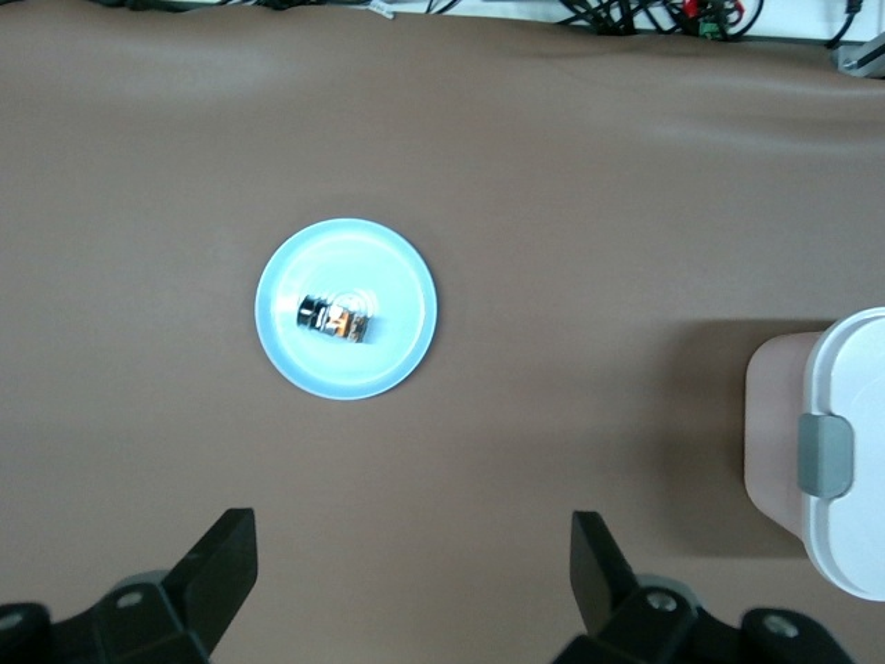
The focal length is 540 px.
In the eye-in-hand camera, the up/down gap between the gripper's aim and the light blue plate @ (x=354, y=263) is 10.5 centimetres up.
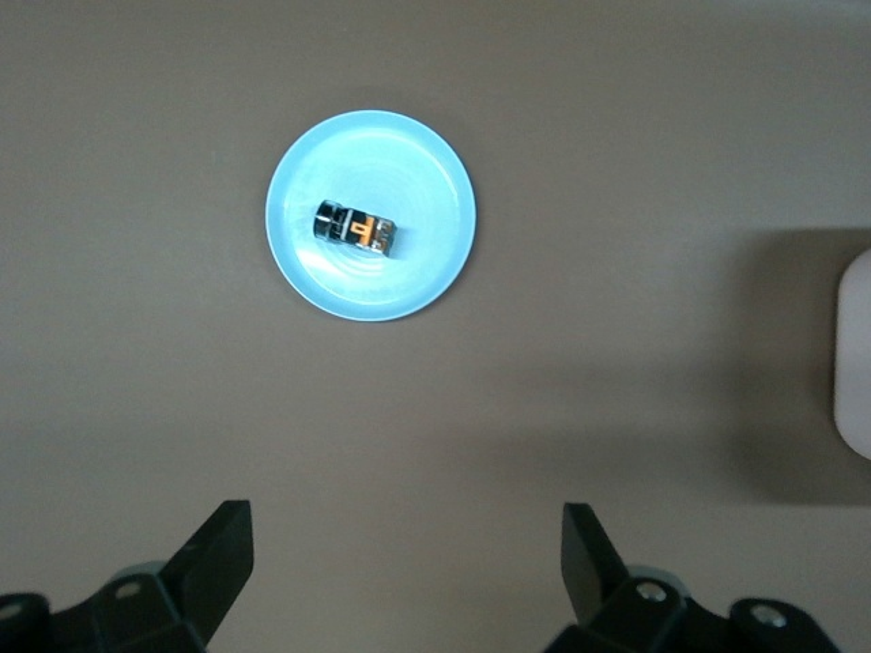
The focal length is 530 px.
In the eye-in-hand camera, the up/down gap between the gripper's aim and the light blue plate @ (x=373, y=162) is 18.8 centimetres up.
